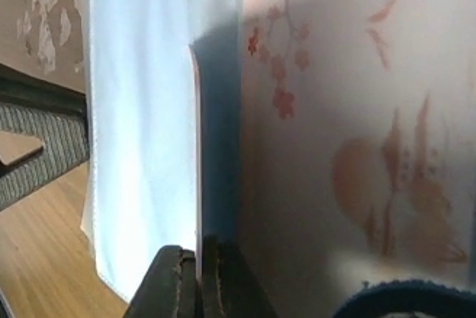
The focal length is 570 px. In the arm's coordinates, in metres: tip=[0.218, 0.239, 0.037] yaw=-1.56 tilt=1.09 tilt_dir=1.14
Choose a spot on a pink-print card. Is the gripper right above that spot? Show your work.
Pink-print card: pixel (363, 73)
Where the gripper would land: (290, 255)
Gap right in the image ~ 0.016 m
Gap up in the image ~ 0.035 m
Image right, in the arm's axes = (cos(yaw), sin(yaw)) = (cos(-1.56), sin(-1.56)) = (0.011, -1.000)
Image up, in the arm's axes = (-sin(yaw), cos(yaw)) = (1.000, 0.011)
Move = gap right * image right + gap up * image up = 0.016 * (0.011, -1.000) + 0.035 * (1.000, 0.011) = (0.035, -0.016) m
New position = tip + move = (0.218, 0.239) + (0.035, -0.016) = (0.253, 0.223) m
Length of the move = sqrt(0.035**2 + (-0.016)**2) = 0.038 m
Lined up (within 0.02 m)? 0.038 >= 0.02, so no
